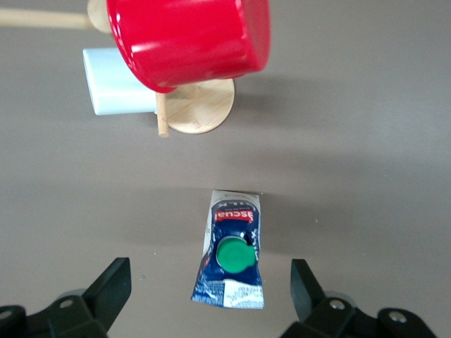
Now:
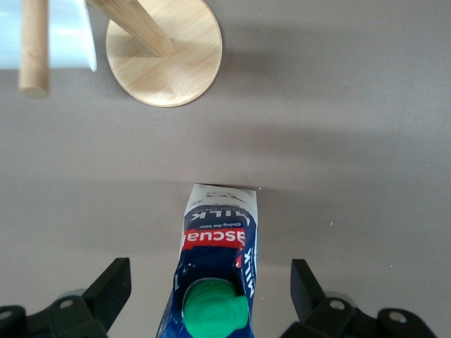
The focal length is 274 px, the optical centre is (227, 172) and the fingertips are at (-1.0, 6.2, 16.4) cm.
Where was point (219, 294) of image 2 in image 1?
[238, 244]
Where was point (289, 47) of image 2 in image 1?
[282, 92]
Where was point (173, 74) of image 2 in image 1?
[199, 110]
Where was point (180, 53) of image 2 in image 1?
[205, 96]
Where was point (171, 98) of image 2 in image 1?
[197, 127]
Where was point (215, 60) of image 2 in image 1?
[229, 101]
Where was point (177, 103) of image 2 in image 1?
[201, 131]
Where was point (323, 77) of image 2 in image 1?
[307, 112]
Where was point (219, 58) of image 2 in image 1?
[232, 99]
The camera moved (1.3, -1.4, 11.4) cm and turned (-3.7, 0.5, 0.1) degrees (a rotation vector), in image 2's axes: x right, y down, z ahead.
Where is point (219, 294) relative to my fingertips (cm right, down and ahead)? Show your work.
In image 1: (238, 244)
Lens distortion: small
With the camera's turn undone = (238, 244) rotated by (3.7, -0.5, -0.1) degrees = (236, 225)
Shift in y = 225 − 294 = -69 px
Pixels from centre = 225 − 172 = 53 px
Depth = (focal length × move down − pixels from centre × move ahead) / shift = (274 × (-1.4) − 53 × 11.4) / (-69) = (-383.6 − 604.2) / (-69) = -987.8 / (-69) = 14.3 cm
Right of the camera = (x − centre x) × depth / focal length = (219 − 227) × 14.3 / 274 = -0.4 cm
Down from the camera = (y − centre y) × depth / focal length = (294 − 172) × 14.3 / 274 = 6.4 cm
From the fingertips = (right, down, depth) − fingertips = (-0.4, 6.4, 14.3) − (-1.0, 6.2, 16.4) = (0.6, 0.2, -2.1) cm
If I closed now, would that point be between the fingertips? yes
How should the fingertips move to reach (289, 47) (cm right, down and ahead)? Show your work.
In image 1: (282, 92)
Lens distortion: small
With the camera's turn undone = (282, 92) rotated by (3.7, -0.5, -0.1) degrees = (281, 72)
Shift in y = 72 − 47 = 25 px
Pixels from centre = 72 − 172 = -100 px
Depth = (focal length × move down − pixels from centre × move ahead) / shift = (274 × (-1.4) − (-100) × 11.4) / 25 = (-383.6 − (-1140)) / 25 = 756.4 / 25 = 30.3 cm
Right of the camera = (x − centre x) × depth / focal length = (289 − 227) × 30.3 / 274 = 6.9 cm
Down from the camera = (y − centre y) × depth / focal length = (47 − 172) × 30.3 / 274 = -13.8 cm
From the fingertips = (right, down, depth) − fingertips = (6.9, -13.8, 30.3) − (-1.0, 6.2, 16.4) = (7.9, -20.0, 13.9) cm
If I closed now, would that point be between the fingertips? no
